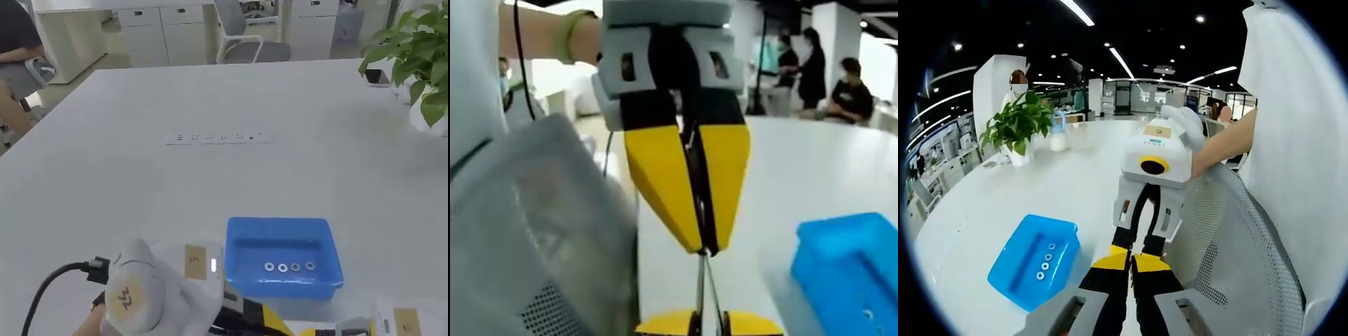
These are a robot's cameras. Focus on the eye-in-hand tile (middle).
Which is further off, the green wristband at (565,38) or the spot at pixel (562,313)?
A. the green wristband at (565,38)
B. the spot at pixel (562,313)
A.

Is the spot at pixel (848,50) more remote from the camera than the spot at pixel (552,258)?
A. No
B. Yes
B.

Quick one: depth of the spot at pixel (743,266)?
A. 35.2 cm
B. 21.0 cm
B.

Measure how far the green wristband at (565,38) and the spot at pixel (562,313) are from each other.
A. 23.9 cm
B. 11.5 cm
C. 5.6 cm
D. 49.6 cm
A.

